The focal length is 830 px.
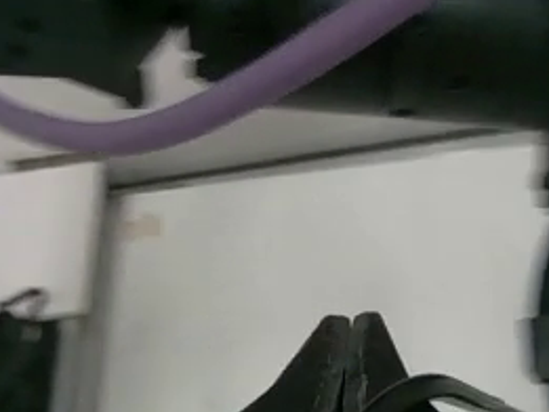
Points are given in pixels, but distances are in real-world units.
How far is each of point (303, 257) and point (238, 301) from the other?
7.2cm

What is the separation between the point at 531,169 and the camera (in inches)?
30.89

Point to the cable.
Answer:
[421, 385]

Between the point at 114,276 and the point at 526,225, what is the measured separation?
38.2cm

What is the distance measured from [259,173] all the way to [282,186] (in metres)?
0.051

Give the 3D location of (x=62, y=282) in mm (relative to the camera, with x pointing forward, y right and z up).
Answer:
(789, -192, -71)

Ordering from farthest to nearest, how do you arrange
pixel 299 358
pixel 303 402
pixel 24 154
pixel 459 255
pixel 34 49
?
pixel 24 154 → pixel 459 255 → pixel 34 49 → pixel 299 358 → pixel 303 402

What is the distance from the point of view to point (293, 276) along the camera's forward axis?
75.0 centimetres

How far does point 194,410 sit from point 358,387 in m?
0.596

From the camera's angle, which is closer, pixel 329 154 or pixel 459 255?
pixel 459 255

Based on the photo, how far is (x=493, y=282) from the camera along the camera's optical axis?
0.706m

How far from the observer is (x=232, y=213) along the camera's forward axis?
0.815 m

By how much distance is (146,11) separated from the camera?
21.5cm

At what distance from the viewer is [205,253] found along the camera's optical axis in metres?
0.788

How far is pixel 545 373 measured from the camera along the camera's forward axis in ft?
0.962

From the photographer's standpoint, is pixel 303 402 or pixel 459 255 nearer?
pixel 303 402

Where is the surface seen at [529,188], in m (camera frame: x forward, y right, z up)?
(0.768, 0.242, 0.017)

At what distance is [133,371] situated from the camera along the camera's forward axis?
2.344 feet
